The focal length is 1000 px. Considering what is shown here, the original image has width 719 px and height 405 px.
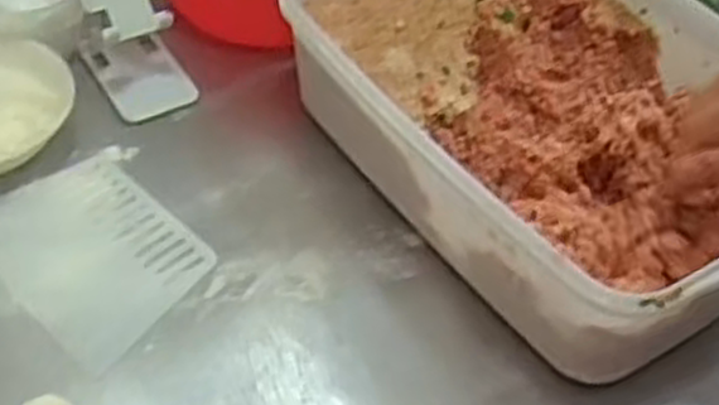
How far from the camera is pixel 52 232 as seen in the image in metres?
0.682

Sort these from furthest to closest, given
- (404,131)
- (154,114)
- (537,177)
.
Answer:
(154,114) > (537,177) > (404,131)

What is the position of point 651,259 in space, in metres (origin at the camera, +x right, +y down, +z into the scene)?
(0.172, 0.033, 0.591)

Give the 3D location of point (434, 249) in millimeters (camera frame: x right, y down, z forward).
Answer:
(51, 32, 685)

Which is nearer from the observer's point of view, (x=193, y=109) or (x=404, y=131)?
(x=404, y=131)

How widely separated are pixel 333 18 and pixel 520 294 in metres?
0.252

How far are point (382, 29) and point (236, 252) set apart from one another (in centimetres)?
19.7

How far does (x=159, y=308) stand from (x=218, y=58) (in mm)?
255

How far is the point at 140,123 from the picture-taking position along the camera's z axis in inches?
29.87

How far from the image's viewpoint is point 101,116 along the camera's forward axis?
0.762 meters

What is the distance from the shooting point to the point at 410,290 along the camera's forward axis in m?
0.666

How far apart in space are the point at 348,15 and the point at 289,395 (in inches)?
11.24

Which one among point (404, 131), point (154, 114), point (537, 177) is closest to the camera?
point (404, 131)

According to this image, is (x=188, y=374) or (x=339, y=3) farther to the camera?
(x=339, y=3)

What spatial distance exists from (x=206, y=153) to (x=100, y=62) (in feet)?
0.445

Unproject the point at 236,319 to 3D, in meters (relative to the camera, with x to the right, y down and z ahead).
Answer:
(-0.080, 0.076, 0.648)

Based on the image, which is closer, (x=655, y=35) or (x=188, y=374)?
(x=188, y=374)

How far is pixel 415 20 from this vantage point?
739 mm

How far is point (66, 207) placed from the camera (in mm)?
697

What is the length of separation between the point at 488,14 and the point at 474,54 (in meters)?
0.047

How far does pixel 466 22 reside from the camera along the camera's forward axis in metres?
0.742

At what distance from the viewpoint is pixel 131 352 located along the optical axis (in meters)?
0.626

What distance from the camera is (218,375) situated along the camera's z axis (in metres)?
0.620
